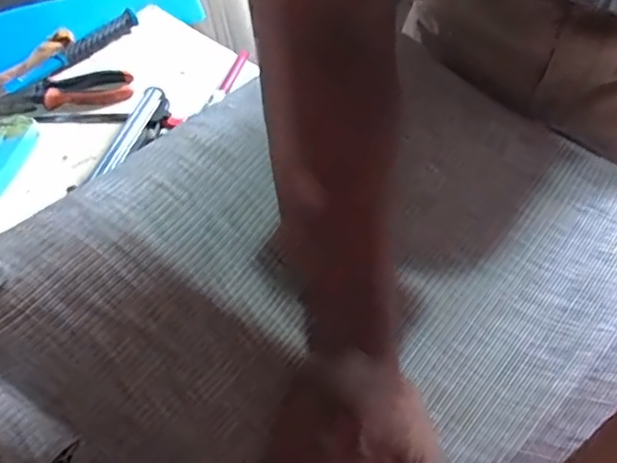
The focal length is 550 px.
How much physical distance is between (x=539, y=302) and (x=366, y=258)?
152 mm

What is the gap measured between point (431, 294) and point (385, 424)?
117mm

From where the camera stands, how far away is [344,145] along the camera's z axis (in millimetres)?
344

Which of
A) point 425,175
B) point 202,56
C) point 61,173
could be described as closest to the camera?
point 425,175

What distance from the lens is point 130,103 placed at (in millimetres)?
767

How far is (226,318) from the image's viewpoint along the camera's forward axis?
39.1 cm

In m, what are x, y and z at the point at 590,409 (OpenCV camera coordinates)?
(0.178, 0.113, 0.349)

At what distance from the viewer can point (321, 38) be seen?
316 millimetres

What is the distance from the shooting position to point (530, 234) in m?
0.453

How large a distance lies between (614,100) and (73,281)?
528 millimetres

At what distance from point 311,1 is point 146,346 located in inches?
9.45

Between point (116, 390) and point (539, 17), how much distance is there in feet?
1.688

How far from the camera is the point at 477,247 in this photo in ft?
1.473

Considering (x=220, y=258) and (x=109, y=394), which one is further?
(x=220, y=258)

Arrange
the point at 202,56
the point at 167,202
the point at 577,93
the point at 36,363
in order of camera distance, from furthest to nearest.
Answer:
1. the point at 202,56
2. the point at 577,93
3. the point at 167,202
4. the point at 36,363

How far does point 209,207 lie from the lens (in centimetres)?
39.6

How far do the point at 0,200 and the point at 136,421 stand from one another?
0.425m

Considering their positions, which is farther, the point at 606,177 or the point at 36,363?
the point at 606,177

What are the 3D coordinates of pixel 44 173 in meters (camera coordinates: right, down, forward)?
(-0.328, -0.072, 0.683)

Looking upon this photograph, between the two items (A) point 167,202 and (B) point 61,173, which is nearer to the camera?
(A) point 167,202

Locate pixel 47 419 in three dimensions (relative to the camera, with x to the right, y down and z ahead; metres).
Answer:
(-0.160, 0.115, 0.337)

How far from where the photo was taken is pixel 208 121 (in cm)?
42.0

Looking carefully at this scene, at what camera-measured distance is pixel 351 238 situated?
0.356 m
